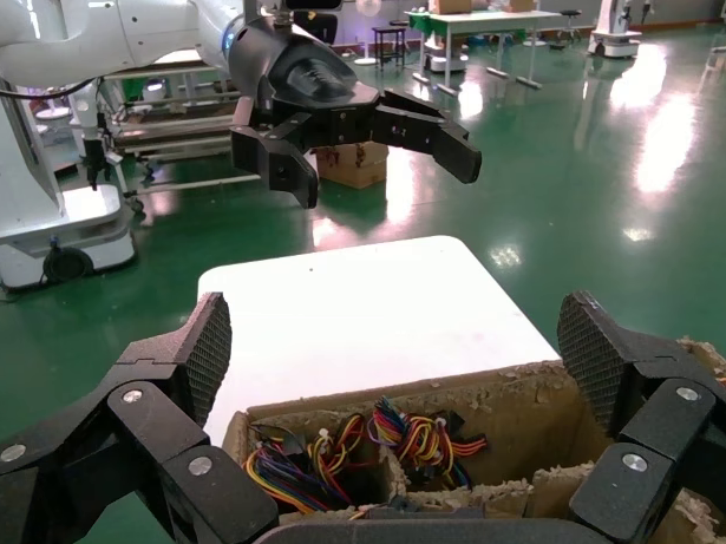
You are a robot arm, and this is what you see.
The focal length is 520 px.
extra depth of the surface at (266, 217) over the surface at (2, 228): 85 centimetres
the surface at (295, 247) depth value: 262 centimetres
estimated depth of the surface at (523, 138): 374 centimetres
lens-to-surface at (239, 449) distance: 36 centimetres
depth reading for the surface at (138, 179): 345 centimetres
